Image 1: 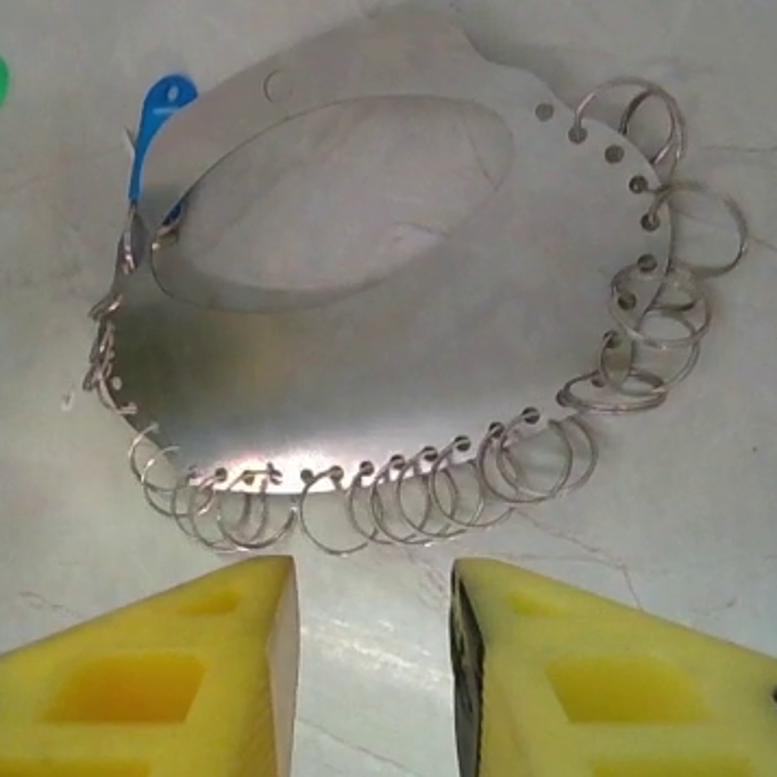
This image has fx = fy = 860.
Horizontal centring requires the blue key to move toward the right.
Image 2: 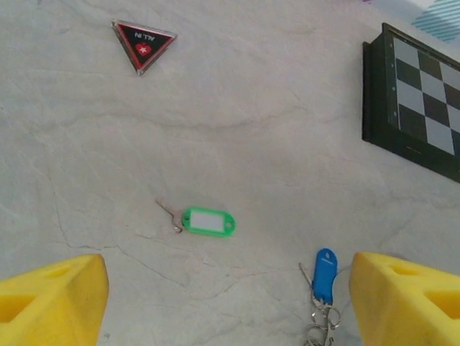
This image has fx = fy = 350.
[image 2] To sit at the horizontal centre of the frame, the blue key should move left.
